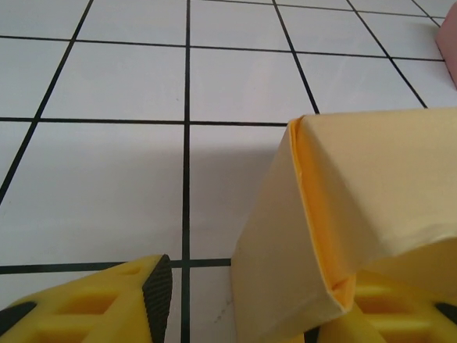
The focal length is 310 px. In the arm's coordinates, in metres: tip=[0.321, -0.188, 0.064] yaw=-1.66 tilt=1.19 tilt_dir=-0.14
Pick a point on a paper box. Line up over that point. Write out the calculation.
Paper box: pixel (374, 191)
Going straight down, the gripper lands at: (216, 321)
Offset right in the image ≈ 0.022 m
Offset up in the image ≈ -0.001 m
Image right, in the arm's axes = (cos(yaw), sin(yaw)) = (cos(-1.66), sin(-1.66)) = (-0.089, -0.996)
Image up, in the arm's axes = (-sin(yaw), cos(yaw)) = (0.996, -0.089)
Move = offset right × image right + offset up × image up = 0.022 × (-0.089, -0.996) + (-0.001) × (0.996, -0.089) = (-0.003, -0.022) m
Goal = tip + move = (0.321, -0.188) + (-0.003, -0.022) = (0.318, -0.210) m
Length of the move = √((-0.003)² + (-0.022)²) = 0.022 m
Lined up already (within 0.02 m)? 0.022 ≥ 0.02, so no
